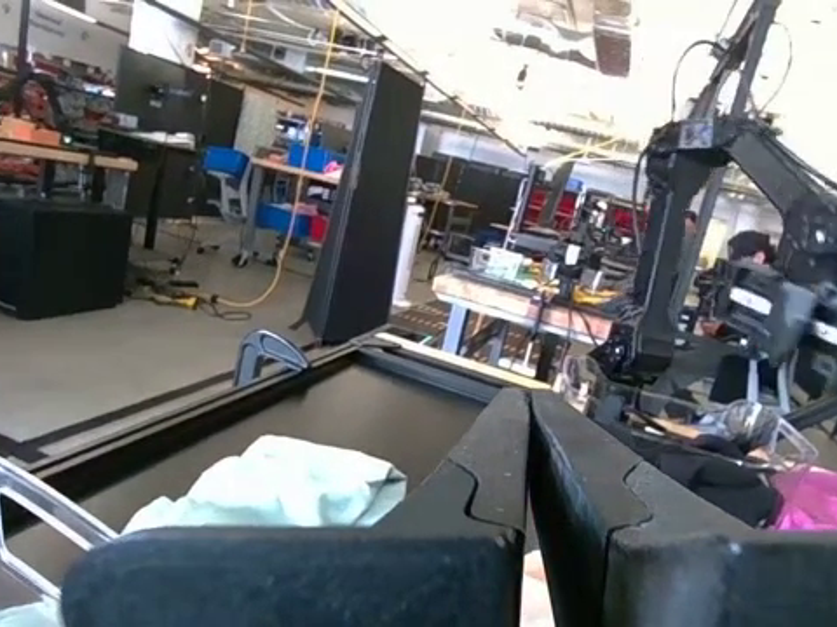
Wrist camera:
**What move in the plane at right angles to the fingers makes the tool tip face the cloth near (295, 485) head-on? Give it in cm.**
Left 15.0 cm, down 20.7 cm

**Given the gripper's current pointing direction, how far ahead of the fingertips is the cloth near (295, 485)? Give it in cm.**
25.9 cm

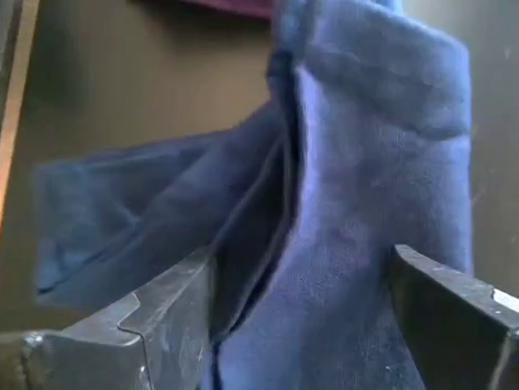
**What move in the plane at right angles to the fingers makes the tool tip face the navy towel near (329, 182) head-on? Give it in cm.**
Right 0.6 cm, up 2.5 cm

